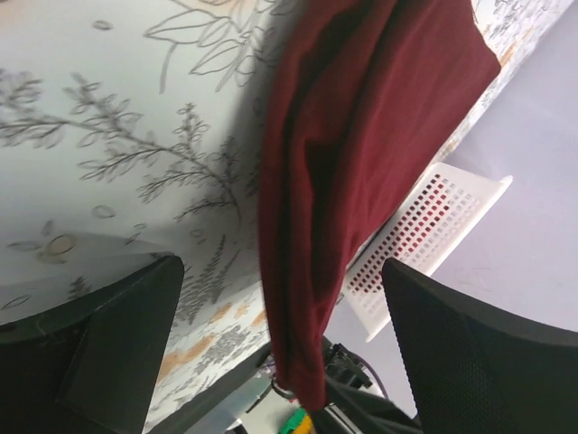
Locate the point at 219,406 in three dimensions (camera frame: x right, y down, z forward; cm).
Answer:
(-9.6, 28.3, 53.6)

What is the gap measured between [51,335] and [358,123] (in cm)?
10.7

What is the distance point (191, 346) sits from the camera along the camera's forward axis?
0.811 feet

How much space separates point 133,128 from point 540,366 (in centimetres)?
10.0

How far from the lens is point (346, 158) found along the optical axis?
0.13m

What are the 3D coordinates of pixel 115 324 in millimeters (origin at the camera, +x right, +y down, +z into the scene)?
(-43, 27, 91)

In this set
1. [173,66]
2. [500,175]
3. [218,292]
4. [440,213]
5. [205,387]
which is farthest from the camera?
[500,175]

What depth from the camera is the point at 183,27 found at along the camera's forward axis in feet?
0.27

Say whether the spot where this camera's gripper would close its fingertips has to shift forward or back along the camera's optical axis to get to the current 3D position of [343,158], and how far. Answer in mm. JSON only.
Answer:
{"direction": "back", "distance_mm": 22}

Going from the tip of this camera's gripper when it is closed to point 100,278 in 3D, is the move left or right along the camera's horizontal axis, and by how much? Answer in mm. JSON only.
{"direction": "left", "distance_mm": 61}

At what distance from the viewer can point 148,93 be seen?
0.09m

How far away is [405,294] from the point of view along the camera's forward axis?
0.390 feet

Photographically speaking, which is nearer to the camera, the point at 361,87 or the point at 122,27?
the point at 122,27

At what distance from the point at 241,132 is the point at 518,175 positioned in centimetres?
73.2

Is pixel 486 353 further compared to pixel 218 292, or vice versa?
pixel 218 292

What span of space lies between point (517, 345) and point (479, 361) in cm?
1.4

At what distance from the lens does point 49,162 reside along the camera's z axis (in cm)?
8.0

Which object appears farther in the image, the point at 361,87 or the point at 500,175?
the point at 500,175

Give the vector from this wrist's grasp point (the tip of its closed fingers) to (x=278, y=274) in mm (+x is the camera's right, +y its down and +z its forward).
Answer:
(0, 4, -5)

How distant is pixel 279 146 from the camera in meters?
0.12

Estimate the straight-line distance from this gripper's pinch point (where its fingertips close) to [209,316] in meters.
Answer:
0.11

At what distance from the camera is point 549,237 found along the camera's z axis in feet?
2.20

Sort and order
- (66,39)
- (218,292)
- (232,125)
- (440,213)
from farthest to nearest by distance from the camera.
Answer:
1. (440,213)
2. (218,292)
3. (232,125)
4. (66,39)

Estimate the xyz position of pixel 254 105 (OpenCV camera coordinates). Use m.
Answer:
(-0.010, -0.040, 0.124)

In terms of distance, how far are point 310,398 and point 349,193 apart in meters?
0.09

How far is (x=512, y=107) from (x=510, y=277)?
33.4 centimetres

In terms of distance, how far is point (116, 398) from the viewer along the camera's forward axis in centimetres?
9.3
